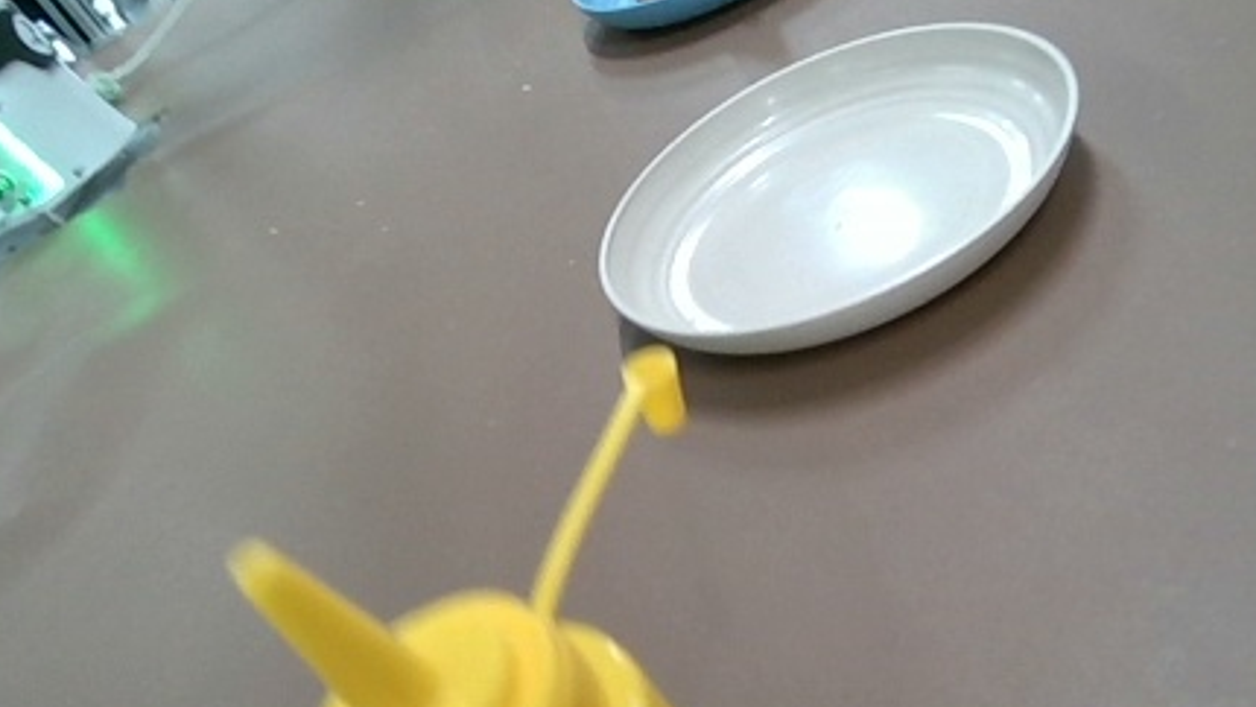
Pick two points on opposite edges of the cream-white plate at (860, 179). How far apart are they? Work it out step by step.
Real span ≈ 19.6 cm
Edge pixels: (613, 306), (1073, 76)
Apparent span = sqrt((1073 - 613)^2 + (306 - 76)^2) = 514 px
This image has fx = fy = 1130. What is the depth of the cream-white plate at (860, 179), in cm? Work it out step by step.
Distance from the camera = focal length * real span / apparent span = 1130 * 19.6 / 514 = 43.1 cm
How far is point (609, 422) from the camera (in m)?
0.434
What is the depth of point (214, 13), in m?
1.335
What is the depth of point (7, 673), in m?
0.497
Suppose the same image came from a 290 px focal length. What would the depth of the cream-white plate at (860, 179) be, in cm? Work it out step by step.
Distance from the camera = focal length * real span / apparent span = 290 * 19.6 / 514 = 11.1 cm
